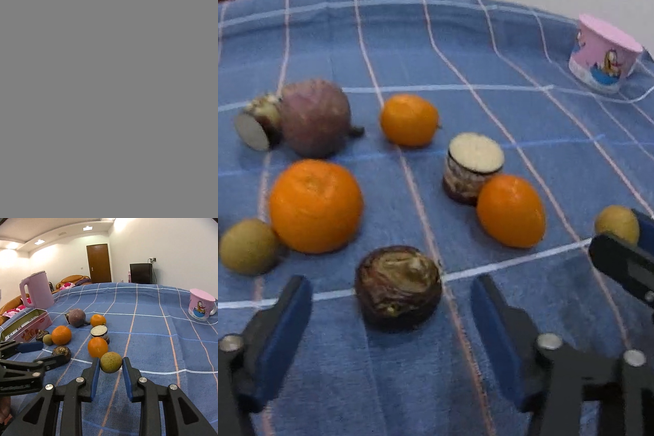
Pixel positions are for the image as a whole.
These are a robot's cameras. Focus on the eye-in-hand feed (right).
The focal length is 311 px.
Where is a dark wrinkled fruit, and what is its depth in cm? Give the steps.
Location: (398, 286)
Edges: (356, 296), (440, 279)
Size in pixels = √((440 − 356)² + (296 − 279)²) = 86 px
Actual size ≈ 3.5 cm
Depth = focal length × actual size / size in pixels = 311 × 3.5 / 86 = 12.7 cm
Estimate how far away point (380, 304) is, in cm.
11.6
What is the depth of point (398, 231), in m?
0.162
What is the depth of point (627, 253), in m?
0.100
